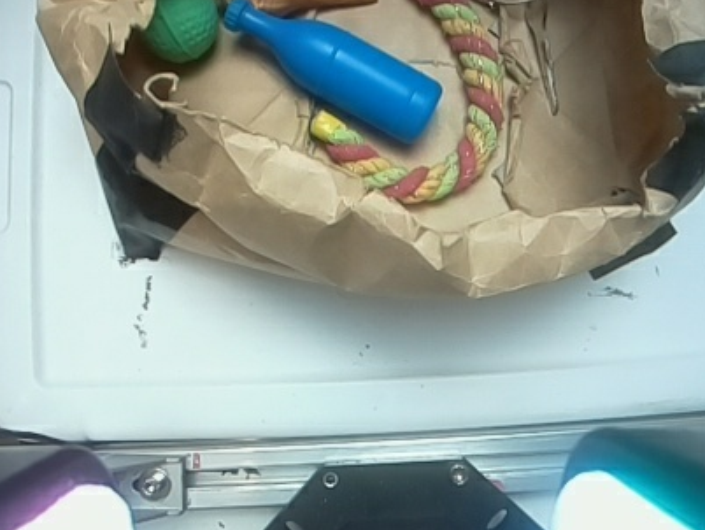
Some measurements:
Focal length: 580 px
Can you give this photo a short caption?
Toys in a crumpled paper bag
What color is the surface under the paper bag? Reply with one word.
White
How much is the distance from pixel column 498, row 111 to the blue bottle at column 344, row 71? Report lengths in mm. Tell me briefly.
It's about 80 mm.
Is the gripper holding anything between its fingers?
No, the gripper's fingers are empty.
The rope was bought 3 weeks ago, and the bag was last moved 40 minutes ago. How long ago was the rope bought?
3 weeks ago
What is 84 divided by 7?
84 divided by 7 is 12.
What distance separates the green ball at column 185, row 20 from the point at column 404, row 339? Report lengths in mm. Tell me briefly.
About 188 mm apart.
